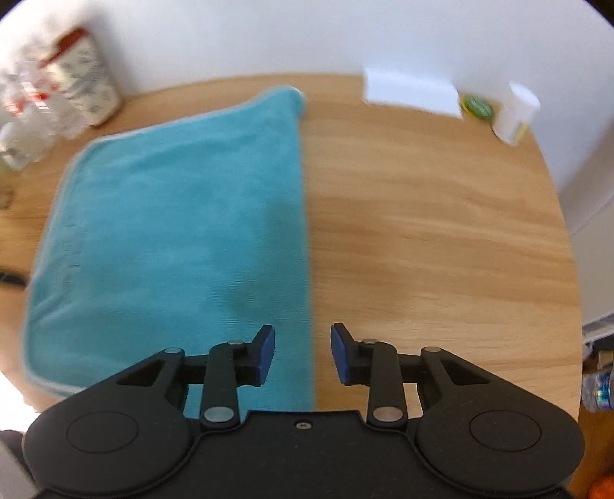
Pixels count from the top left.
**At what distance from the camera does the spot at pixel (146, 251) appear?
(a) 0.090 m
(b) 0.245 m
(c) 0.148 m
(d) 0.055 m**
b

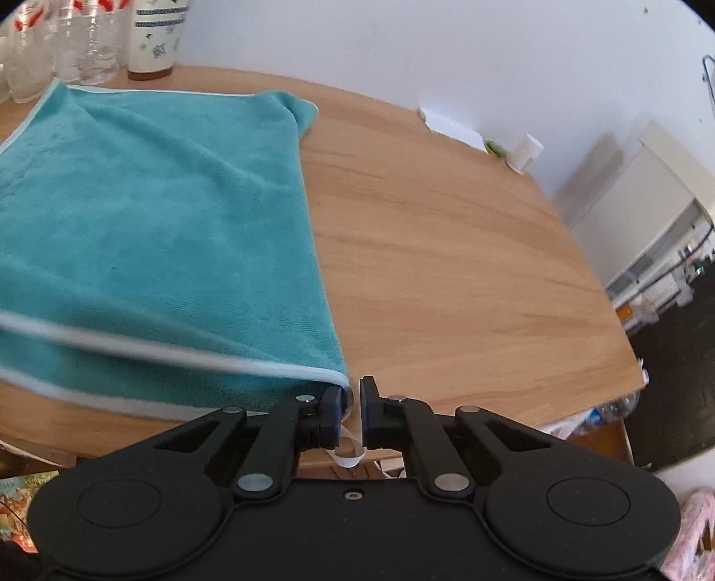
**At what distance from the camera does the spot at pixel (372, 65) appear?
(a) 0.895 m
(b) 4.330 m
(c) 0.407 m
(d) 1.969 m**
c

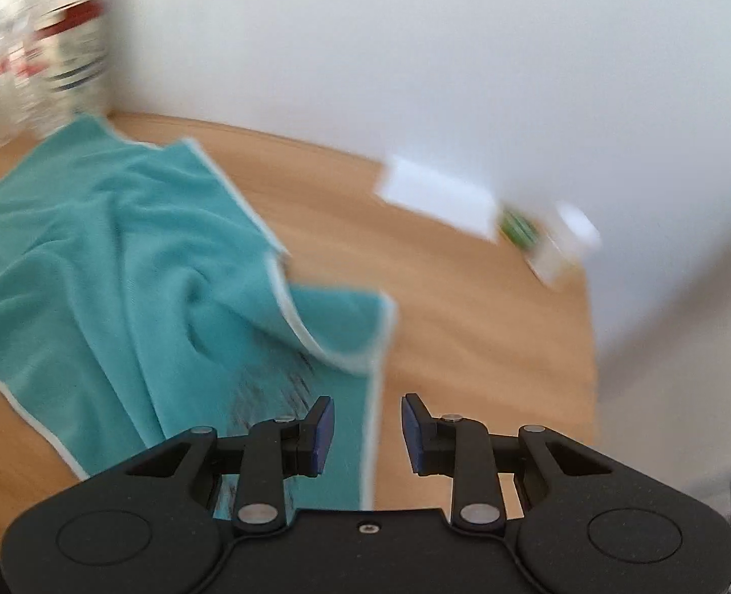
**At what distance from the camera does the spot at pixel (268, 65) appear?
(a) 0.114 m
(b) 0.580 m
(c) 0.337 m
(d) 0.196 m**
c

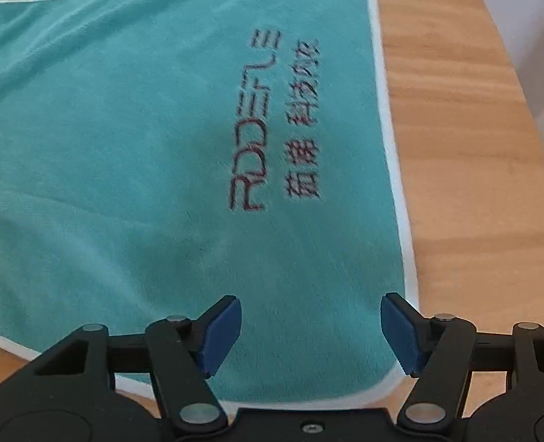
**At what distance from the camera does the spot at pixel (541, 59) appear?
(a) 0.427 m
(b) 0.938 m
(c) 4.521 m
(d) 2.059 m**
a

